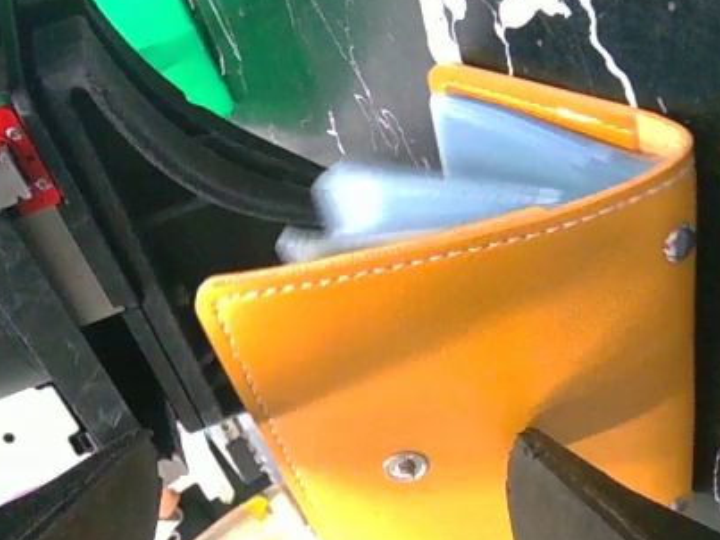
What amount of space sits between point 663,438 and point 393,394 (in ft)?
0.199

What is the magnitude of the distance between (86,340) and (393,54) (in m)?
0.102

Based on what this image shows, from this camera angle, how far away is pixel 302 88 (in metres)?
0.257

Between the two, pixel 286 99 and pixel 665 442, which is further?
pixel 286 99

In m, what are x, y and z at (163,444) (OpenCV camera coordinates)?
(-0.045, 0.040, 0.174)

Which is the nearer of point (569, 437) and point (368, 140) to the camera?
point (569, 437)

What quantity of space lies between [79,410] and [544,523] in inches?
3.89

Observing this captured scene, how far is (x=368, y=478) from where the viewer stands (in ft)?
0.463

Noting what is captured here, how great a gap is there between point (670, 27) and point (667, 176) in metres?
0.023

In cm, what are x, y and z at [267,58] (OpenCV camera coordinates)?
(-3.2, -7.1, 26.9)

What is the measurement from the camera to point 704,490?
180 millimetres

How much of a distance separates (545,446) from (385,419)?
0.090 ft

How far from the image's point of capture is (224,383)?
0.194 m

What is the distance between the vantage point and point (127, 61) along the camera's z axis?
16.8 cm

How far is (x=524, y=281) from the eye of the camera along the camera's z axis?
124 mm

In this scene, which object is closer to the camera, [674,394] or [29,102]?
[29,102]

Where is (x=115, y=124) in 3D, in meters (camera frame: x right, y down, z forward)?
(-0.044, -0.026, 0.140)

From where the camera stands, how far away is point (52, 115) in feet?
0.438

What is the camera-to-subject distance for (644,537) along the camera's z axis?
0.087 m

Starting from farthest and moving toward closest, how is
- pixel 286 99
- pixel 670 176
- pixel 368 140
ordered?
pixel 286 99 → pixel 368 140 → pixel 670 176

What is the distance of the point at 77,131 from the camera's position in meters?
0.137

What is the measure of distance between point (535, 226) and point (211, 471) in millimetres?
1530

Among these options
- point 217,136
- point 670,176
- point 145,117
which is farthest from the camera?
point 217,136
